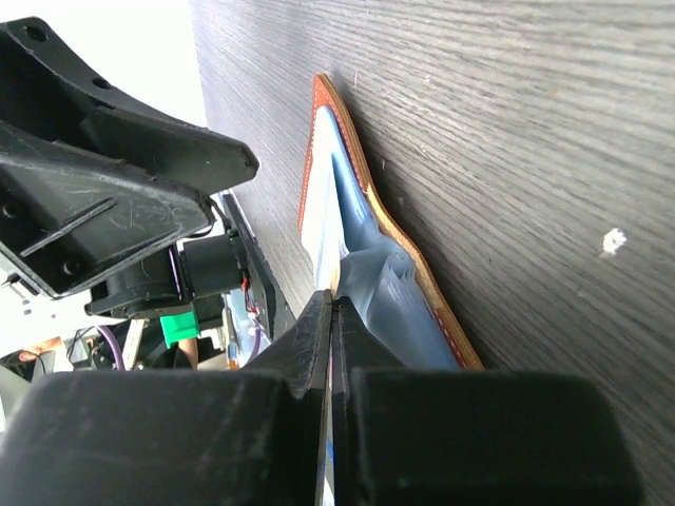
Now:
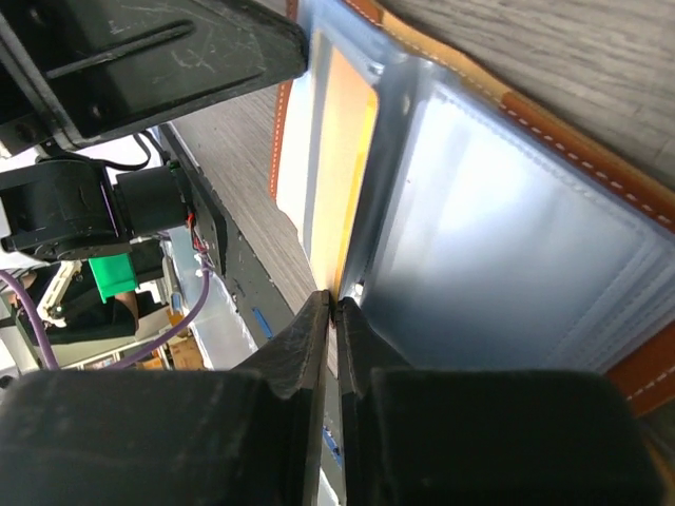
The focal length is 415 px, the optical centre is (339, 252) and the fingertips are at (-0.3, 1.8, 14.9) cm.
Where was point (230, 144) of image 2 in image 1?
[278, 225]
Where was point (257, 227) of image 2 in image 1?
[299, 299]
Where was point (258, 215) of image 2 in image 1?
[299, 291]
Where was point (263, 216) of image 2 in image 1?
[302, 290]
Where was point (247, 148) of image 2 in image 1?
[291, 231]
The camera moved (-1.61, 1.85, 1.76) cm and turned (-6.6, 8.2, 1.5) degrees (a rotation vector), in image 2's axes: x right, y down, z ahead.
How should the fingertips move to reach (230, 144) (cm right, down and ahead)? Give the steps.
Same point in image 1: (278, 225)
Lens distortion: small
With the camera's turn undone = (278, 225) rotated by (6.6, -8.2, -1.5) degrees = (213, 177)
Shift in y = 177 − 144 = 33 px
Pixels from centre = 177 − 252 = -75 px
Depth = (focal length × move down − pixels from centre × move ahead) ÷ shift = (415 × 1.85 − (-75) × 1.76) ÷ 33 = (767.75 − (-132)) ÷ 33 = 899.75 ÷ 33 = 27.3 cm
Right of the camera = (x − centre x) × depth ÷ focal length = (230 − 339) × 27.3 ÷ 415 = -7.2 cm
Down from the camera = (y − centre y) × depth ÷ focal length = (144 − 252) × 27.3 ÷ 415 = -7.1 cm
Offset = (right, down, depth) − fingertips = (-7.2, -7.1, 27.3) − (-0.3, 1.8, 14.9) = (-6.9, -8.9, 12.4) cm
If I closed now, would that point be between the fingertips? no
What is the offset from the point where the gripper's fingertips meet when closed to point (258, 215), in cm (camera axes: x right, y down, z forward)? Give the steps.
Same point in image 1: (299, 291)
Lens distortion: small
With the camera's turn undone = (299, 291) rotated by (6.6, -8.2, -1.5) degrees = (238, 245)
Shift in y = 245 − 215 = 30 px
Pixels from centre = 245 − 252 = -7 px
Depth = (focal length × move down − pixels from centre × move ahead) ÷ shift = (415 × 1.85 − (-7) × 1.76) ÷ 30 = (767.75 − (-12.32)) ÷ 30 = 780.07 ÷ 30 = 26.0 cm
Right of the camera = (x − centre x) × depth ÷ focal length = (258 − 339) × 26.0 ÷ 415 = -5.1 cm
Down from the camera = (y − centre y) × depth ÷ focal length = (215 − 252) × 26.0 ÷ 415 = -2.3 cm
Offset = (right, down, depth) − fingertips = (-5.1, -2.3, 26.0) − (-0.3, 1.8, 14.9) = (-4.8, -4.1, 11.1) cm
If I closed now, would that point be between the fingertips? no
